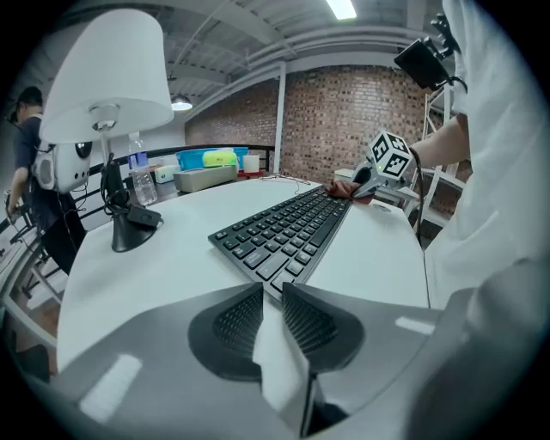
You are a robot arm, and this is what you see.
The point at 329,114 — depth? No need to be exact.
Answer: 1.5 m
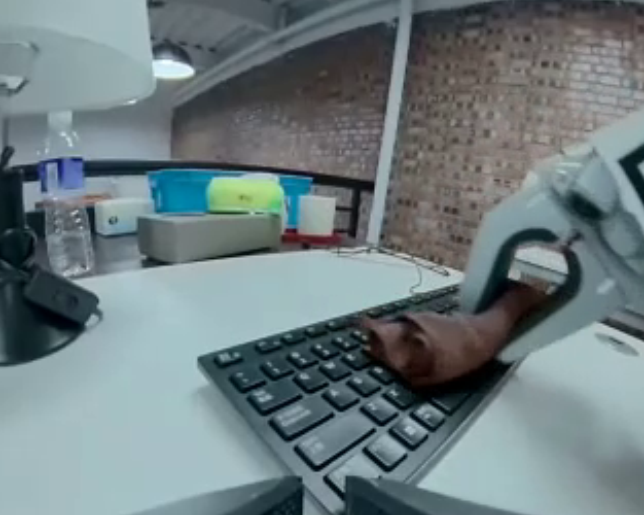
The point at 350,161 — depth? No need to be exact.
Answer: 2.8 m
